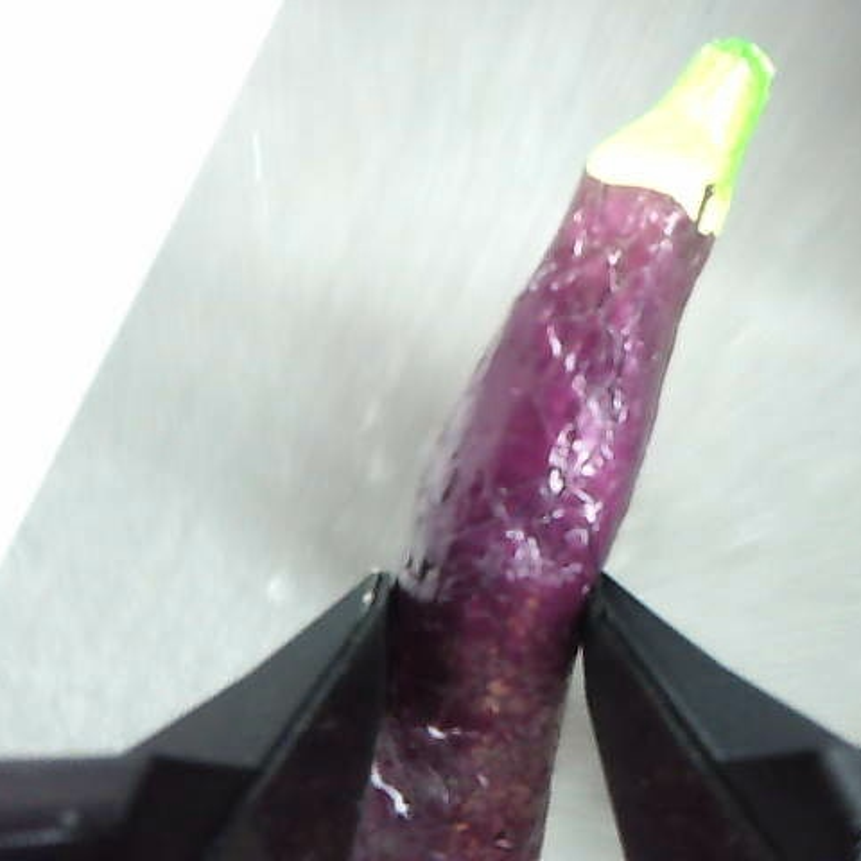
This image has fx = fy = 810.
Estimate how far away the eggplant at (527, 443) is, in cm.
11.8
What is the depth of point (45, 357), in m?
0.49
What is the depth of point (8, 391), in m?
0.48
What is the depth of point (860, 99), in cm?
36.3
